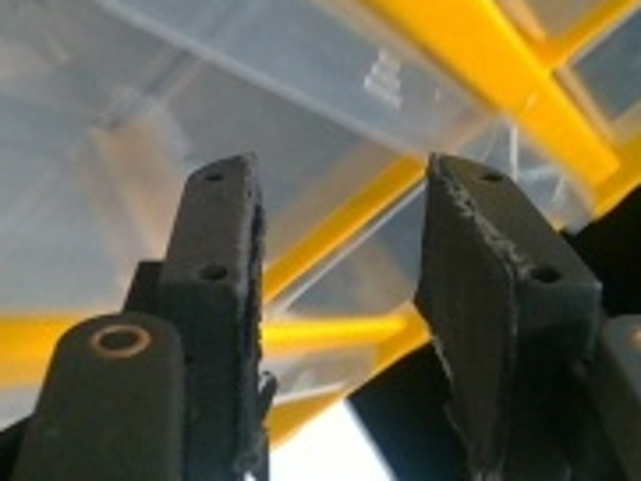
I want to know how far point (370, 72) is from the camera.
12.1 cm.
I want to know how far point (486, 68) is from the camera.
14.6 cm.
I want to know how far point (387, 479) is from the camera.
46.5 cm.
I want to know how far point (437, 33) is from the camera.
12.3 cm.
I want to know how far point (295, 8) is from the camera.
9.6 cm.
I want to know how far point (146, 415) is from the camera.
6.1 cm.
